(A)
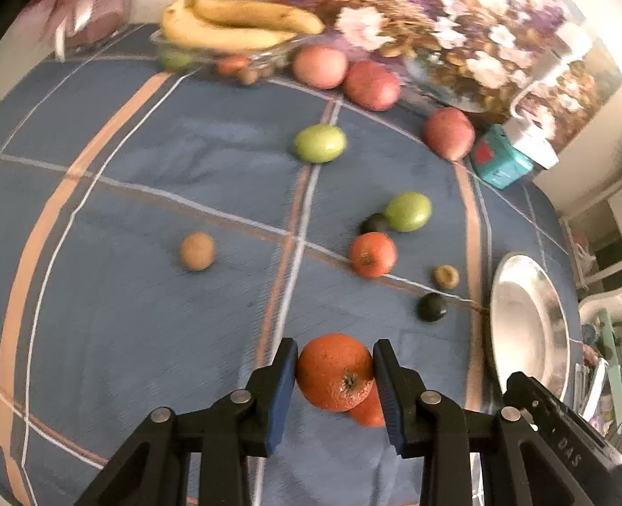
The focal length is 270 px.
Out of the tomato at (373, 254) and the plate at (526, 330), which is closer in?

The tomato.

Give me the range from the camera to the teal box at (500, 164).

34.0 cm.

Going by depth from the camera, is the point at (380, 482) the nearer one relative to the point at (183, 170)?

Yep.

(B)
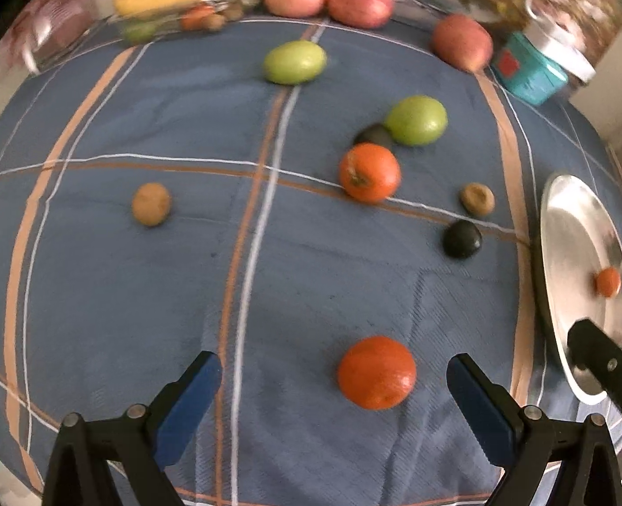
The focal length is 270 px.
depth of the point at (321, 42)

21.6 cm.

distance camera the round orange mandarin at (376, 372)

11.4 cm.

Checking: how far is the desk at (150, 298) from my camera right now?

14.2 cm.

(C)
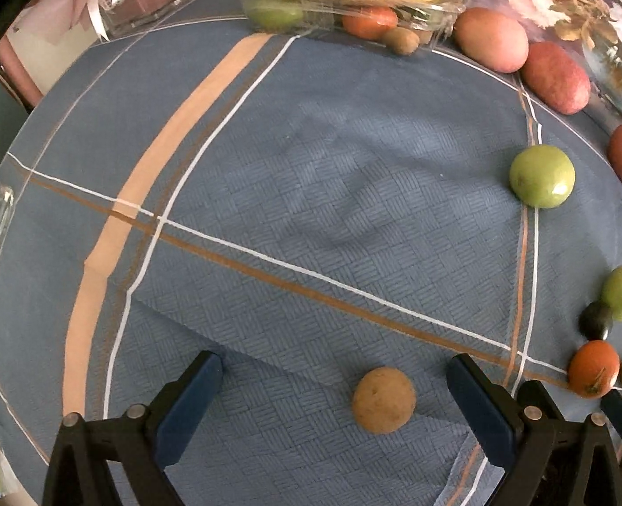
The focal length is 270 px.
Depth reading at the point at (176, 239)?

12.4 cm.

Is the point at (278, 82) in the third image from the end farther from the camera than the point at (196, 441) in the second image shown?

Yep.

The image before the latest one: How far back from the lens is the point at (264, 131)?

18.0 cm.

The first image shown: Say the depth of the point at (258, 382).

8.2 cm.

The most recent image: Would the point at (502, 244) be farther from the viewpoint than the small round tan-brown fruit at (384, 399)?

Yep.

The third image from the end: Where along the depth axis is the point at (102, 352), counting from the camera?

13.9 cm.

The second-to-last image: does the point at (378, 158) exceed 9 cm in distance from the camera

Yep.

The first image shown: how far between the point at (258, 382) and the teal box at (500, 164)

44.8 cm.

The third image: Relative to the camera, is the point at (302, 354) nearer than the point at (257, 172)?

Yep.

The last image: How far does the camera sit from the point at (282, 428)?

9.9 cm.

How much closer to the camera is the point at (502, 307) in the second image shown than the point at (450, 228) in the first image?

12.6 cm.

